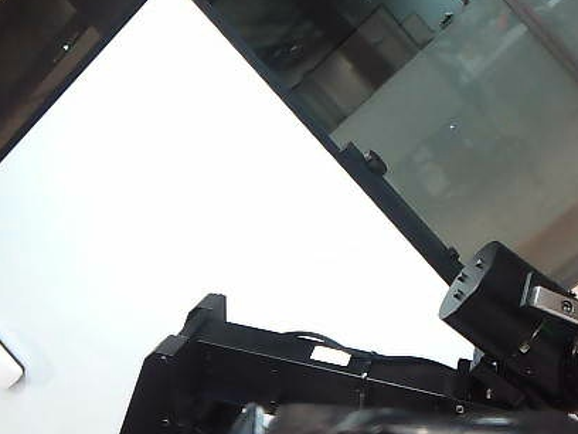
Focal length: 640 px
Seen from the camera, point x=235, y=142 lies at a depth of 1065 mm.
Seen from the camera, point x=415, y=168 lies at a depth of 2917 mm.
The 3D distance between point x=438, y=328 and point x=10, y=230 comes to 798 mm.
In this image, the depth of point x=217, y=26 is roughly 1037 mm.
A string stretched from point x=217, y=26 to point x=235, y=142 would measure 191 mm.
